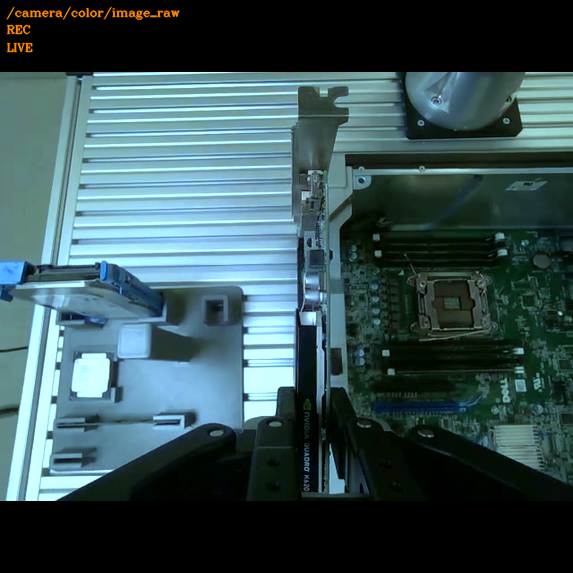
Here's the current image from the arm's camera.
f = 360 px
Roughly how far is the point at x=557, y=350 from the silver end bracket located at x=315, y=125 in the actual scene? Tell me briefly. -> Straight line: 409 mm.
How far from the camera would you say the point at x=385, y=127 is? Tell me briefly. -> About 494 mm from the camera.
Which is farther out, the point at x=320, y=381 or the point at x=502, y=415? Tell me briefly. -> That's the point at x=502, y=415.
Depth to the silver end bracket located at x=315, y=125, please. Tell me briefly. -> Around 159 mm.
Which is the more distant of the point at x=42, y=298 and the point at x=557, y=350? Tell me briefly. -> My answer is the point at x=557, y=350.
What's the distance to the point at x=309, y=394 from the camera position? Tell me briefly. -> Depth: 157 mm.
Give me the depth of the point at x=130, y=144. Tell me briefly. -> The camera is 494 mm from the point at x=130, y=144.
